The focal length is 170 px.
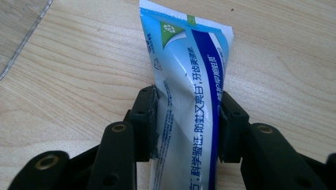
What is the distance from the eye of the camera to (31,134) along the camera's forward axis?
0.371ft

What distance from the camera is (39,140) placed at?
11.2 centimetres

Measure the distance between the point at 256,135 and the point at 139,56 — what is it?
8.7cm

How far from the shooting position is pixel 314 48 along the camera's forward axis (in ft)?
0.38

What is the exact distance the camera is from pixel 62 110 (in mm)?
115

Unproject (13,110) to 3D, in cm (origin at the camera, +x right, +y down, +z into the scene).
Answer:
(-10.4, 1.1, 11.6)

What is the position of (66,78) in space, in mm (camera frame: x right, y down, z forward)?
(-70, -11, 118)

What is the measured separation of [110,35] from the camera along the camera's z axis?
12.2cm

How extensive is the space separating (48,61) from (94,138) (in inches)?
2.52

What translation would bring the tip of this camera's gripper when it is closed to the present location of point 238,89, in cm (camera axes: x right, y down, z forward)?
(3.8, -1.0, 0.1)

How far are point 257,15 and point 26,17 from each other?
16.4 centimetres

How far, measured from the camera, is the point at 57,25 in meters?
0.12

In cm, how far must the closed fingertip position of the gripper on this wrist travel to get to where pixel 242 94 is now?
4.1

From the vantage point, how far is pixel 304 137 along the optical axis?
4.25 inches

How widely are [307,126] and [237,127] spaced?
0.07 metres

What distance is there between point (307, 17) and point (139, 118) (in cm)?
13.5

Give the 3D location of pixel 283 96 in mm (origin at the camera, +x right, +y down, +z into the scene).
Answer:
(76, 1, 112)

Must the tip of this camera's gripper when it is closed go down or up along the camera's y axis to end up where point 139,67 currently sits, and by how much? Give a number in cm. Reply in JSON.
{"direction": "up", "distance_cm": 2.5}

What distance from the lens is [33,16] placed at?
0.402 ft

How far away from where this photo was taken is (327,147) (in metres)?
0.11

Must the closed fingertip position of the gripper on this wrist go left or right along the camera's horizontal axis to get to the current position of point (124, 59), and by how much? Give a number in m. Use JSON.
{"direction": "left", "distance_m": 0.039}
